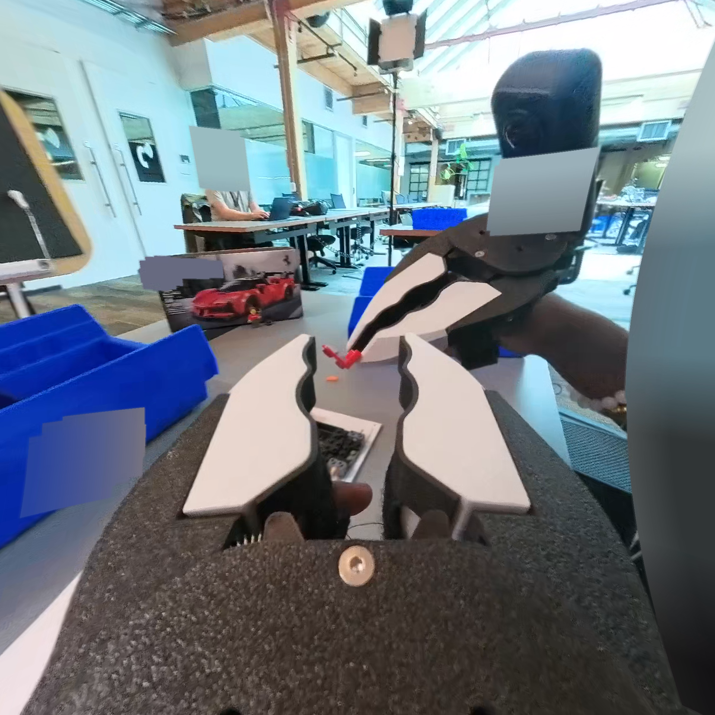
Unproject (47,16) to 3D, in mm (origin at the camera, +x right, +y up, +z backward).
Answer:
(-3209, 3537, -3108)

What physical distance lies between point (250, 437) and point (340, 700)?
53mm

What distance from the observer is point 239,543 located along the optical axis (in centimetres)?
6.1

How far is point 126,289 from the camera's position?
3.759 metres

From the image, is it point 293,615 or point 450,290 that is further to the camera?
point 450,290

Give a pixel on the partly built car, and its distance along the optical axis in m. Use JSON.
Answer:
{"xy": [340, 441], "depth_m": 0.305}

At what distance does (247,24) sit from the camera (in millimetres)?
3674

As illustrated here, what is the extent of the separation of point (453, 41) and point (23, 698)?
21.625ft

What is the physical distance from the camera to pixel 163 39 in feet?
13.391

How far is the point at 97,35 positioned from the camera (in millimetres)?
3471

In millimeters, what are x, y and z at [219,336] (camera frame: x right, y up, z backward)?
(-268, 41, -583)

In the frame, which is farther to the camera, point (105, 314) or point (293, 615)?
point (105, 314)

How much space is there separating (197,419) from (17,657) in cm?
22.6

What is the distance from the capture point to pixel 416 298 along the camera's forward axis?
0.657 feet

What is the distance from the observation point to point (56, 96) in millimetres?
3284

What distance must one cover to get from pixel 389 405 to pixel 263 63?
21.964ft

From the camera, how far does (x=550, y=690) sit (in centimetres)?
3.8

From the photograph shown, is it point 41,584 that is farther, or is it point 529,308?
point 41,584
